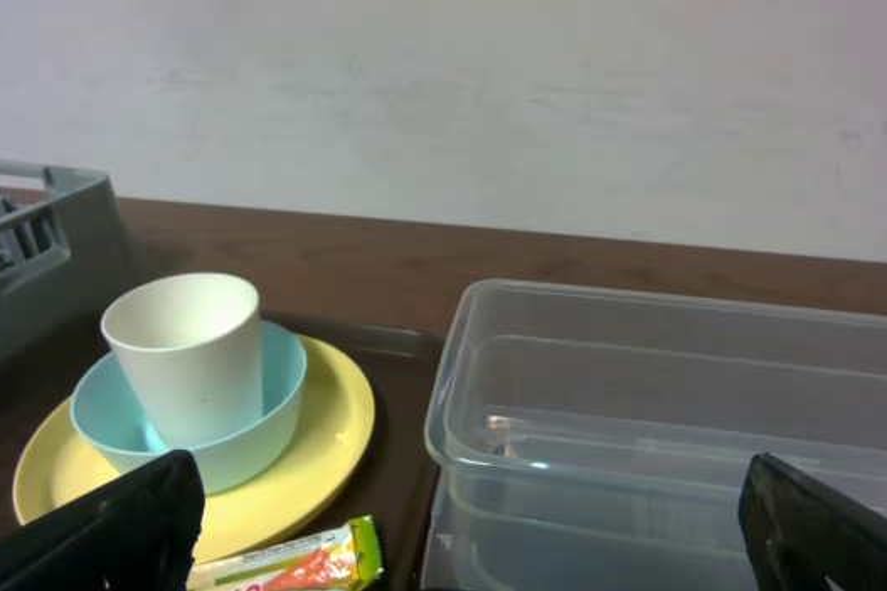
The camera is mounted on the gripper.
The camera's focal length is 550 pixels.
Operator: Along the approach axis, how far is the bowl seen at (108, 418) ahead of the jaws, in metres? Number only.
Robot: 0.162
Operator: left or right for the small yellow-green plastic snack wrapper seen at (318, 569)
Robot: left
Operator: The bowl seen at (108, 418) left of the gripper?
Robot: Yes
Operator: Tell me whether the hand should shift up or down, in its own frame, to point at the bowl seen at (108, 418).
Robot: down
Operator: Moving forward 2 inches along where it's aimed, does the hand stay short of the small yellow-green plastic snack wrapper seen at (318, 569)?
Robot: Yes
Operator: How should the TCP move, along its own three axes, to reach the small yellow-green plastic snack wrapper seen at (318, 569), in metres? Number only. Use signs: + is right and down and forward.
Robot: -0.065, 0.137, 0.097
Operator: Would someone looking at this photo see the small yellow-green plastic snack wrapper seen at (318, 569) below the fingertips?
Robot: Yes
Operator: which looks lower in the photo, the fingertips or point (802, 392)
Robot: The fingertips
